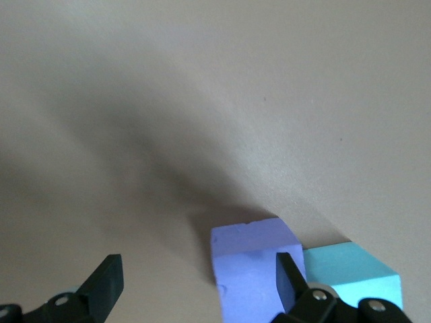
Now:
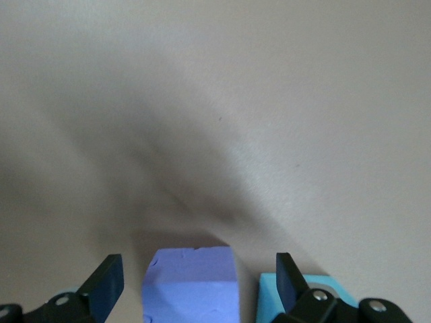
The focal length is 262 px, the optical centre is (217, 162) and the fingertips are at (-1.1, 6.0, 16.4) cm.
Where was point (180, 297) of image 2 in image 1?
[249, 265]
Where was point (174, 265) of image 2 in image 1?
[234, 239]
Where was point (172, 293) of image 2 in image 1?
[241, 262]
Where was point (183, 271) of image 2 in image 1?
[245, 242]
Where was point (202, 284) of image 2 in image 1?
[268, 251]
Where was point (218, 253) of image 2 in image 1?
[270, 224]
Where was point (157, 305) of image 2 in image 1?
[229, 274]
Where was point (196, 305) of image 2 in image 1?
[265, 270]
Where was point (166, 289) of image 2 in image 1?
[235, 259]
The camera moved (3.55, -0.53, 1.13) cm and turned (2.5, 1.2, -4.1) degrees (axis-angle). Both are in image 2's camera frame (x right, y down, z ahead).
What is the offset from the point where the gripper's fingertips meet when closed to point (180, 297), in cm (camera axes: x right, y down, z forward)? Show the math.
Same point in image 1: (249, 265)
Lens distortion: small
Corrected for the turn = (249, 265) rotated by (-2.5, -1.2, 4.1) degrees = (236, 280)
Parallax in x = 236 - 180 = 56 px
Pixels from centre = 236 - 217 = 19 px
Depth = (focal length × move right - pixels from centre × move ahead) / parallax = (262 × 3.55 - 19 × 1.13) / 56 = (930.1 - 21.47) / 56 = 908.63 / 56 = 16.2 cm
Right of the camera ≈ -2.3 cm
Down from the camera ≈ 8.5 cm
From the fingertips = (right, down, depth) - fingertips = (-2.3, 8.5, 16.2) - (-1.1, 6.0, 16.4) = (-1.2, 2.5, -0.2) cm
Is that point where the fingertips would close? no
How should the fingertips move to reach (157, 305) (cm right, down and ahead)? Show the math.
Same point in image 1: (229, 274)
Lens distortion: small
Corrected for the turn = (229, 274) rotated by (-2.5, -1.2, 4.1) degrees = (215, 288)
Parallax in x = 215 - 157 = 58 px
Pixels from centre = 215 - 217 = -2 px
Depth = (focal length × move right - pixels from centre × move ahead) / parallax = (262 × 3.55 - (-2) × 1.13) / 58 = (930.1 - (-2.26)) / 58 = 932.36 / 58 = 16.1 cm
Right of the camera = (x - centre x) × depth / focal length = (157 - 217) × 16.1 / 262 = -3.7 cm
Down from the camera = (y - centre y) × depth / focal length = (305 - 162) × 16.1 / 262 = 8.8 cm
From the fingertips = (right, down, depth) - fingertips = (-3.7, 8.8, 16.1) - (-1.1, 6.0, 16.4) = (-2.6, 2.8, -0.3) cm
Is that point where the fingertips would close? no
